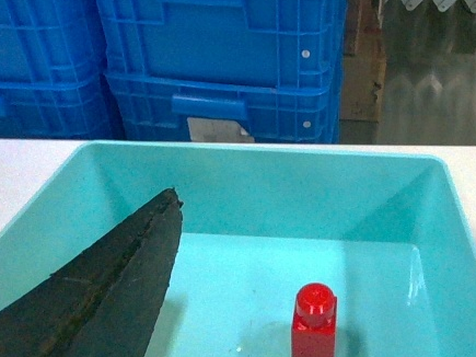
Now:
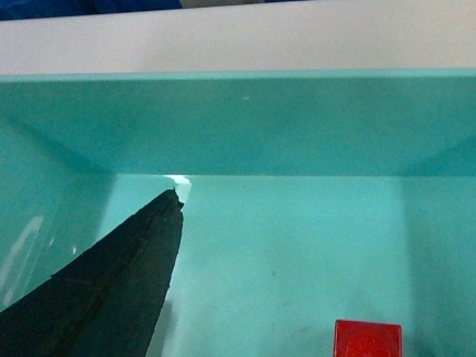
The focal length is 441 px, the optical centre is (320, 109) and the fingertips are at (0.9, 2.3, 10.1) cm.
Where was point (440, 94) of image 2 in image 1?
[361, 168]
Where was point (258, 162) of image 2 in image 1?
[251, 222]
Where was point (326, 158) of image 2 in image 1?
[295, 219]
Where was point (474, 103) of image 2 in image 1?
[381, 176]
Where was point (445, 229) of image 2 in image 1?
[370, 269]
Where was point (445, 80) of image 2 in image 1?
[363, 158]
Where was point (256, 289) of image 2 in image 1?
[241, 300]
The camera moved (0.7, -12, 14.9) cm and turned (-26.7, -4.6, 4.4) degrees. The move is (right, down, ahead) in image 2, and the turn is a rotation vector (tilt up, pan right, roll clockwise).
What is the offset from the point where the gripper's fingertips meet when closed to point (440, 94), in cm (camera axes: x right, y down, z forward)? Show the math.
Same point in image 1: (361, 168)
Lens distortion: small
Corrected for the turn = (361, 168) rotated by (26.7, 4.6, -4.4) degrees = (397, -49)
Disparity in y = -49 - 94 = -143 px
Pixels from centre = -49 - 109 = -158 px
Depth = (focal length * move down - pixels from centre * move ahead) / disparity = (441 * (-12) - (-158) * 14.9) / (-143) = (-5292 - (-2354.2)) / (-143) = -2937.8 / (-143) = 20.5 cm
Right of the camera = (x - centre x) * depth / focal length = (440 - 320) * 20.5 / 441 = 5.6 cm
Down from the camera = (y - centre y) * depth / focal length = (94 - 109) * 20.5 / 441 = -0.7 cm
From the fingertips = (right, down, depth) - fingertips = (5.6, -0.7, 20.5) - (0.9, 2.3, 10.1) = (4.7, -3.0, 10.4) cm
Is that point where the fingertips would close? no
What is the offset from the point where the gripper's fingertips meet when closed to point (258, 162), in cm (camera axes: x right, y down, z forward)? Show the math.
Same point in image 1: (251, 222)
Lens distortion: small
Corrected for the turn = (251, 222) rotated by (26.7, 4.6, -4.4) degrees = (289, 16)
Disparity in y = 16 - 162 = -146 px
Pixels from centre = 16 - 109 = -93 px
Depth = (focal length * move down - pixels from centre * move ahead) / disparity = (441 * (-12) - (-93) * 14.9) / (-146) = (-5292 - (-1385.7)) / (-146) = -3906.3 / (-146) = 26.8 cm
Right of the camera = (x - centre x) * depth / focal length = (258 - 320) * 26.8 / 441 = -3.8 cm
Down from the camera = (y - centre y) * depth / focal length = (162 - 109) * 26.8 / 441 = 3.2 cm
From the fingertips = (right, down, depth) - fingertips = (-3.8, 3.2, 26.8) - (0.9, 2.3, 10.1) = (-4.7, 0.9, 16.7) cm
Is that point where the fingertips would close? no
